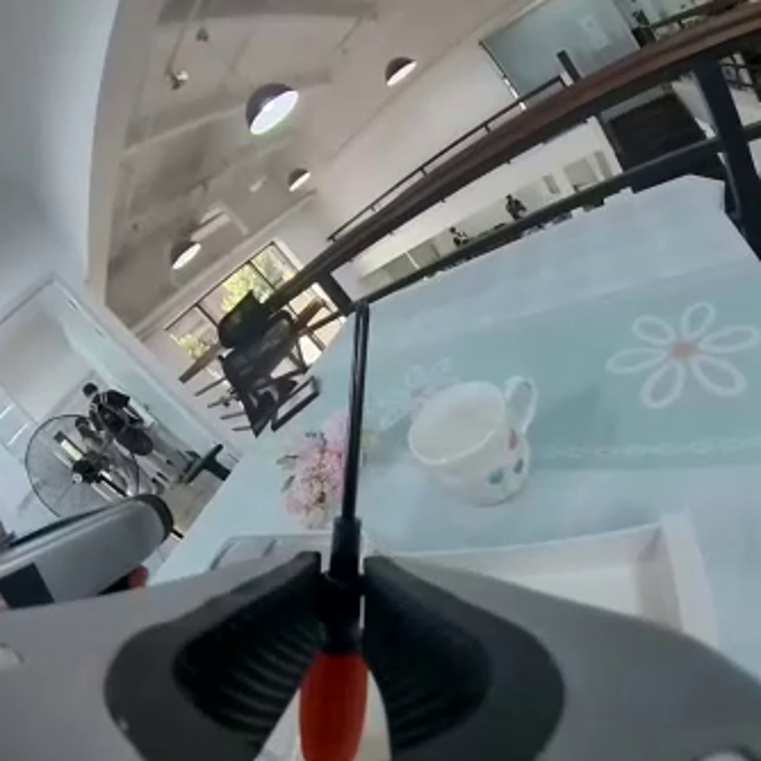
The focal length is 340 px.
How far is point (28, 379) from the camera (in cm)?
245.2
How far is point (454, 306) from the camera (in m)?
0.70
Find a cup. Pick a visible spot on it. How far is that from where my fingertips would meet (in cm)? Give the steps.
Where the fingertips would meet: pixel (317, 546), depth ≈ 10.7 cm
Cup: pixel (470, 431), depth ≈ 33.0 cm
Ahead = object depth − fingertip depth = 33.0 − 10.7 = 22.3 cm
Right of the fingertips ≈ 13.9 cm
Down from the fingertips ≈ -0.6 cm
Distance = √(ahead² + right² + down²) = √(22.3² + 13.9² + (-0.6)²) = 26.3 cm
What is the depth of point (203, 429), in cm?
303.5
